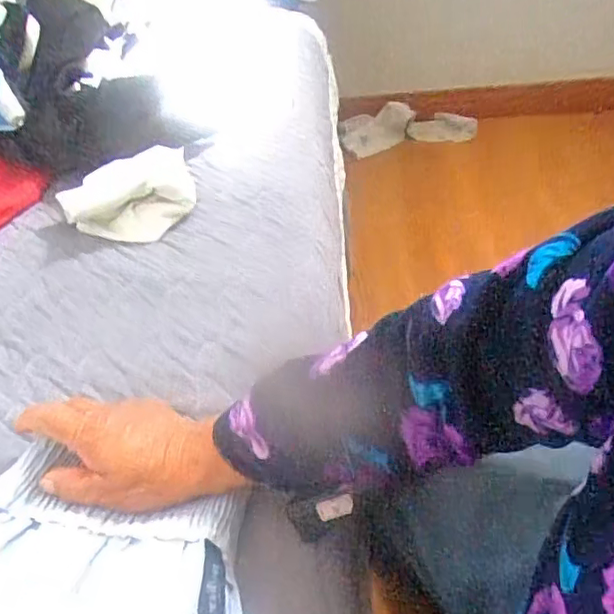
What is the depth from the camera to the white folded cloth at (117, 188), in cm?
62.0
